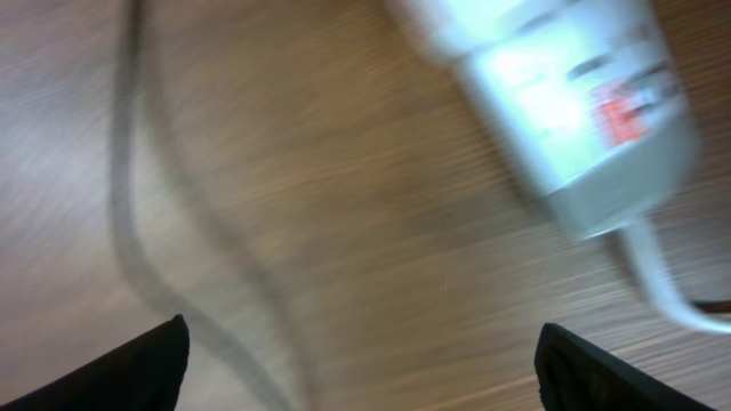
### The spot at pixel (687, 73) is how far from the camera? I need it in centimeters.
17.9 centimetres

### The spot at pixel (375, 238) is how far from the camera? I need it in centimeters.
19.2 centimetres

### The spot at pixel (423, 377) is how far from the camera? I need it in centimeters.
21.5 centimetres

